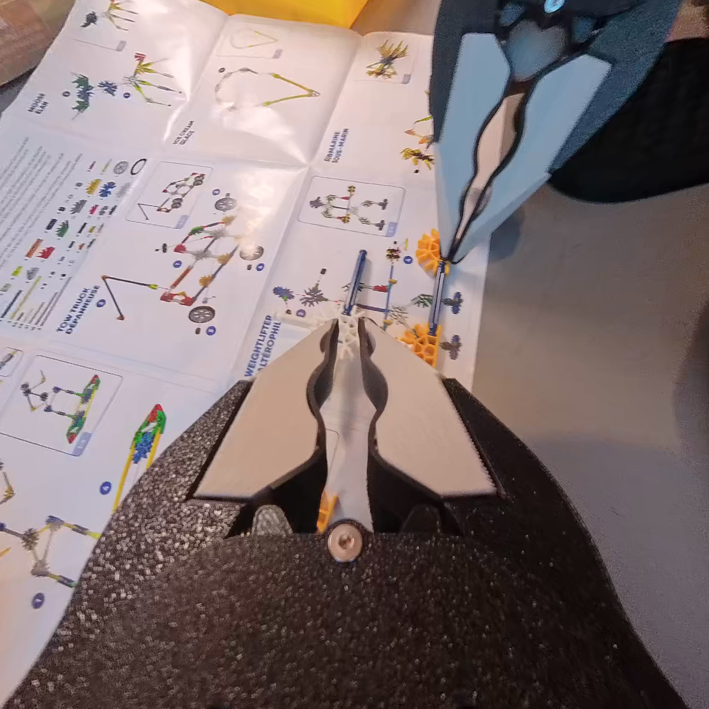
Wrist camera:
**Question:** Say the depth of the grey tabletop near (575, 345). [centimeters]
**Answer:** 17.7 cm

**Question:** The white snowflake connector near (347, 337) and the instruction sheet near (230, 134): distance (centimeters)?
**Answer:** 22.5 cm

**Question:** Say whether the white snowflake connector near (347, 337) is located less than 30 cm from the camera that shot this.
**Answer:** yes

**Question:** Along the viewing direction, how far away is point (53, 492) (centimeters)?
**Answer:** 17.1 cm

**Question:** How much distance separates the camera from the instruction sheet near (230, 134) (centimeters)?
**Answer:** 26.3 cm

